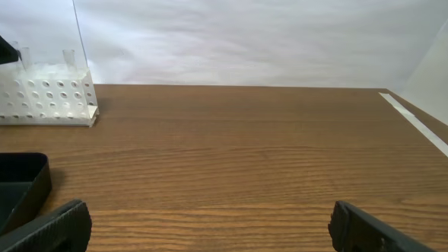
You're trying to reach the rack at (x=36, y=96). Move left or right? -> Left.
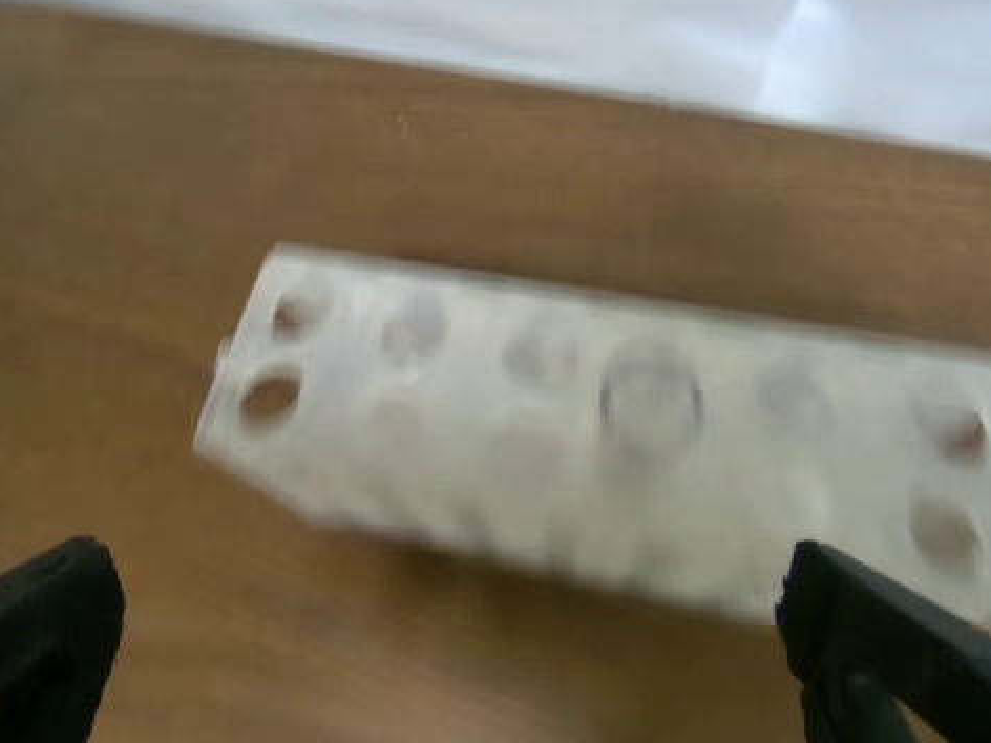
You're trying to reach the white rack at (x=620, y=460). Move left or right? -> Right.
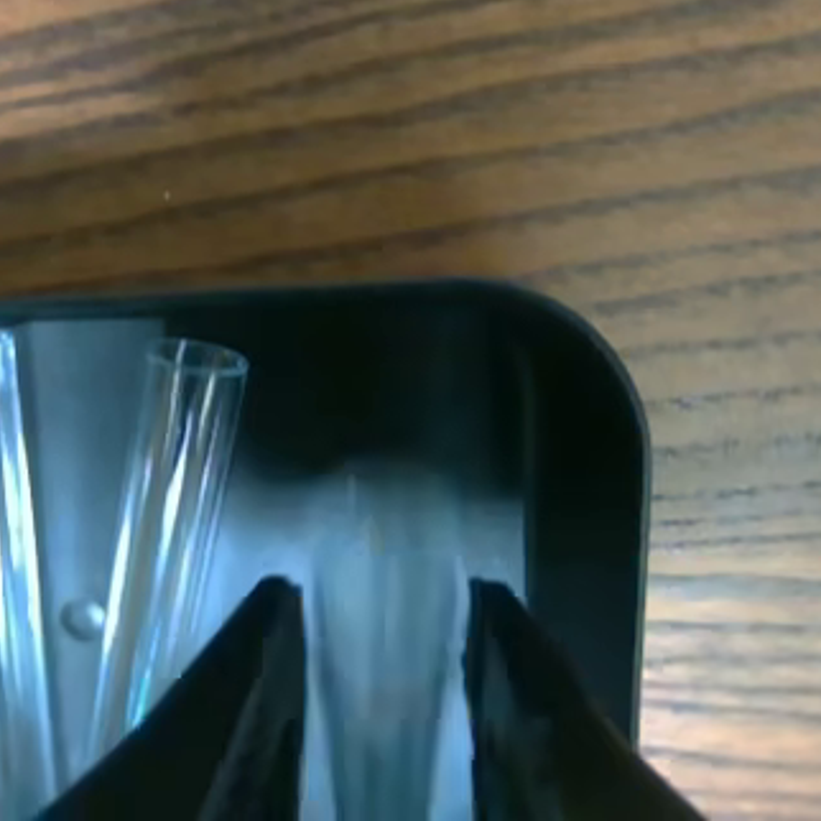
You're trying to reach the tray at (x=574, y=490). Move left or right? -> Right.
